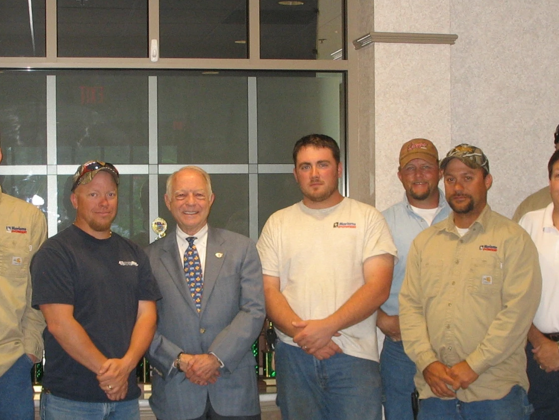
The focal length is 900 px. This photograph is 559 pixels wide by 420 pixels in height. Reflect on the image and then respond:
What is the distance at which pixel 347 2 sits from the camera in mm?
5041

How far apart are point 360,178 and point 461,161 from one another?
4.06 feet

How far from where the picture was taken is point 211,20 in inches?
201

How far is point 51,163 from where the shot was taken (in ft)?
16.6

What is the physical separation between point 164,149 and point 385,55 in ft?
4.60

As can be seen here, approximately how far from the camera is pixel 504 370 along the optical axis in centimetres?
362

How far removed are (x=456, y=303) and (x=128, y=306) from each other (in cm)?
132

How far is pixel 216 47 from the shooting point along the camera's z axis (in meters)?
5.14

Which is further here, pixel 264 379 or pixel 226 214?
pixel 226 214

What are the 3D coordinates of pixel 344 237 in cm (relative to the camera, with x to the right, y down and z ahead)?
(28, 12, 384)

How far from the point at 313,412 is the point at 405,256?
86 centimetres

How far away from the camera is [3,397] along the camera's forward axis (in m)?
3.61

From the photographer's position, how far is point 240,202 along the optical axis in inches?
212

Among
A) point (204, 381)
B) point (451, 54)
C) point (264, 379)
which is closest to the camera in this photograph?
point (204, 381)

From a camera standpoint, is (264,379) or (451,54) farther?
(451,54)

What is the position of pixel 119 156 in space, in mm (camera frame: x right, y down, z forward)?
(-940, -316, 5262)

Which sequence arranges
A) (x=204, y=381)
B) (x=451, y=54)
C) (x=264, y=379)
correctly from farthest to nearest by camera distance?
(x=451, y=54) > (x=264, y=379) > (x=204, y=381)

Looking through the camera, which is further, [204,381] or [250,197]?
[250,197]

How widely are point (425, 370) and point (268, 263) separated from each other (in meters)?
0.80

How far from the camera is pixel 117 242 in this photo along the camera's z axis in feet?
12.2

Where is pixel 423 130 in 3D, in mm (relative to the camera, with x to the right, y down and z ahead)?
(771, -427, 4884)

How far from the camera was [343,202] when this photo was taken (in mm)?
3938

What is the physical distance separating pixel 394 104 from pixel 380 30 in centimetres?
40
